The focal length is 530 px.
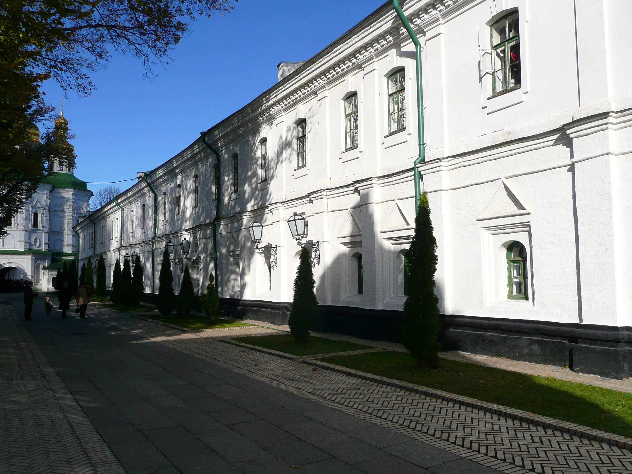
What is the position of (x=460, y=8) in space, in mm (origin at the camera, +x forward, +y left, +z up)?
(12072, -3284, 5215)

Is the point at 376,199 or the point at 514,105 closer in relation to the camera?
the point at 514,105

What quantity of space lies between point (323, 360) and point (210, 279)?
1000 cm

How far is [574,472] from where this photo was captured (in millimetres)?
4973

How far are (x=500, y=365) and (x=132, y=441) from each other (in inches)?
266

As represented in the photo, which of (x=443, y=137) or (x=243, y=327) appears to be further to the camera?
(x=243, y=327)

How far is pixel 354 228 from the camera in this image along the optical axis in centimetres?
1582

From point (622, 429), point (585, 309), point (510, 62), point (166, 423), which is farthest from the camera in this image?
point (510, 62)

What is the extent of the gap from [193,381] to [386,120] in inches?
339

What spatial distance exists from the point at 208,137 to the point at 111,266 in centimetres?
2500

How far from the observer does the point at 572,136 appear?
945cm

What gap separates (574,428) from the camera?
6045 millimetres

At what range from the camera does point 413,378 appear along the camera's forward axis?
9223 millimetres

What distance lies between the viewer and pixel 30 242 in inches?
2622

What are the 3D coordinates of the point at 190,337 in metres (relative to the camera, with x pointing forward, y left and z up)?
(16.80, 3.94, -3.17)

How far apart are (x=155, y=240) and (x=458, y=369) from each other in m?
27.6

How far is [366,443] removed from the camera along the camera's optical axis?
6084 millimetres

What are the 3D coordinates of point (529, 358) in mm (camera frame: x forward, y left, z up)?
(10188, -4103, -2335)

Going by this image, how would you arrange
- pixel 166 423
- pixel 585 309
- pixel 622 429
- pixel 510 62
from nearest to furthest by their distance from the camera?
pixel 622 429 → pixel 166 423 → pixel 585 309 → pixel 510 62

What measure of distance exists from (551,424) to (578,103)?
6027mm

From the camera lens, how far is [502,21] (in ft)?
37.1

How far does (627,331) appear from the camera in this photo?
8.67 metres
